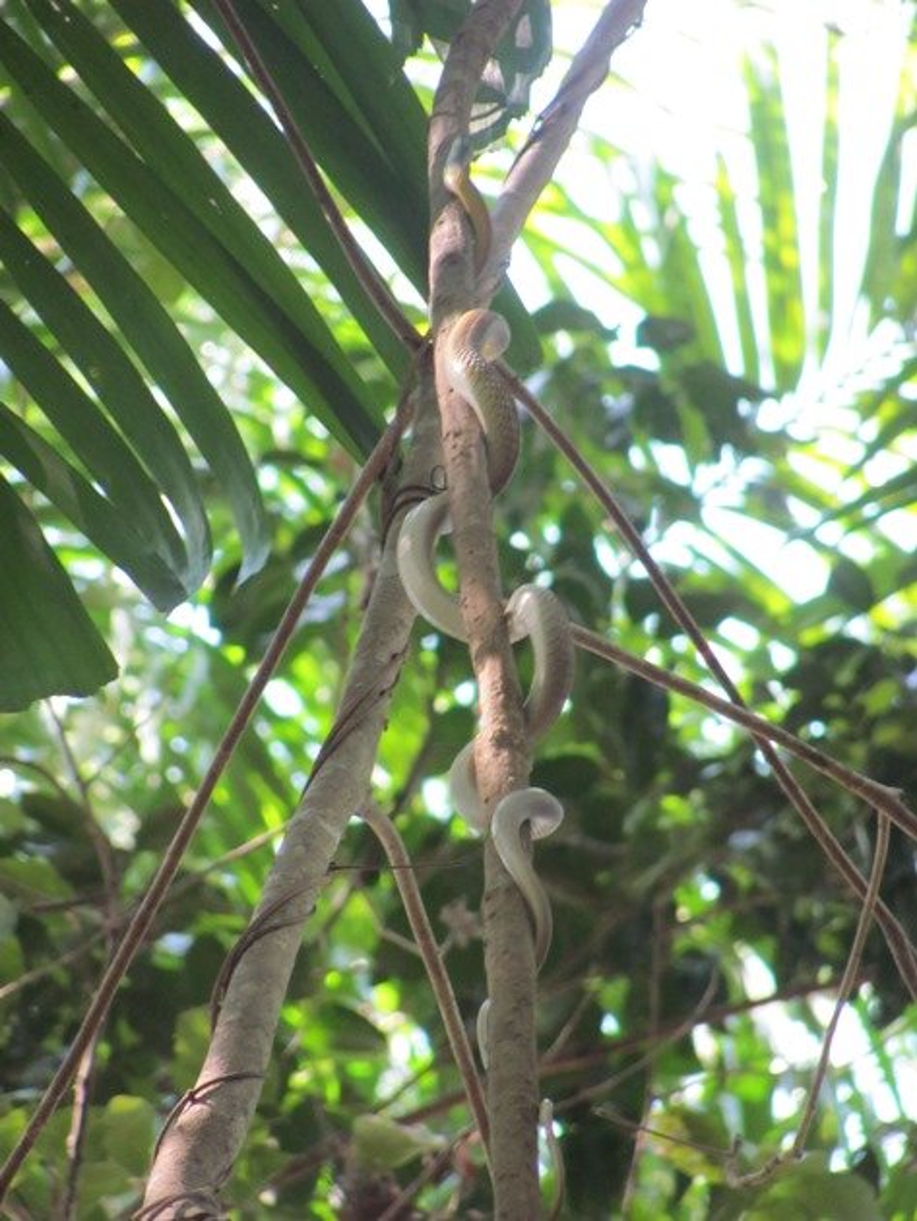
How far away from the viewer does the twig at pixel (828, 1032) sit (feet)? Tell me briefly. Maybe 5.7 feet.
